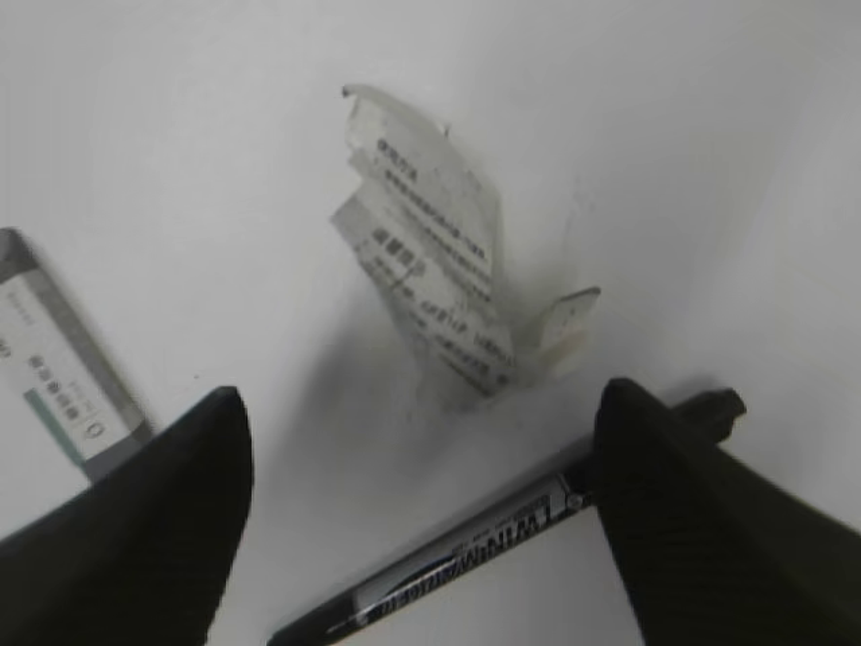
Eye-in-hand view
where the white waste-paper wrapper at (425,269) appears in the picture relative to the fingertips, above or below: above
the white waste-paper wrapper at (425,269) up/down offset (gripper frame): up 2.8 cm
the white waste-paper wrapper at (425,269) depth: 12.2 cm
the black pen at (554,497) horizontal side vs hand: right
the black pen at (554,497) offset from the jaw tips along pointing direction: 3.1 cm
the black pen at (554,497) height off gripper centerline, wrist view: down 4.2 cm
